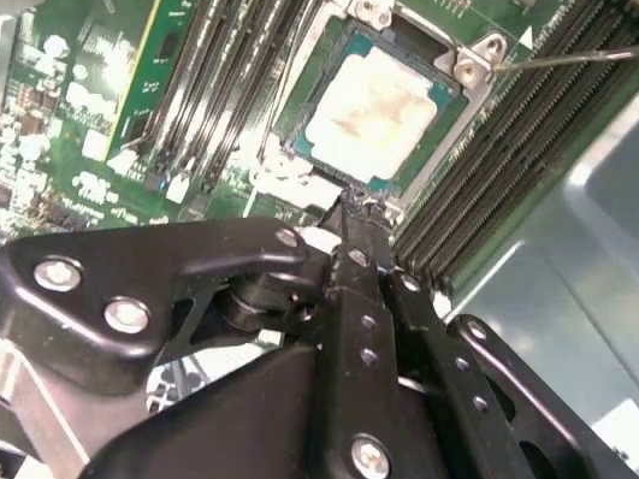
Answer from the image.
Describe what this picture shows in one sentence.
A black robotic gripper reaches over a green circuit board toward a processor seated in its socket, with rows of dark memory slots on either side.
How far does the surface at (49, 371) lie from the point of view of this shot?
Approximately 66 millimeters.
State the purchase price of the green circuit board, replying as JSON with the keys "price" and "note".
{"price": null, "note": "The photo doesn't show what the circuit board cost, so I can't tell."}
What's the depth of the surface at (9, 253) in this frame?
I'd say 68 millimeters.
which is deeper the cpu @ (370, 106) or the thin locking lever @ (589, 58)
It would be the cpu.
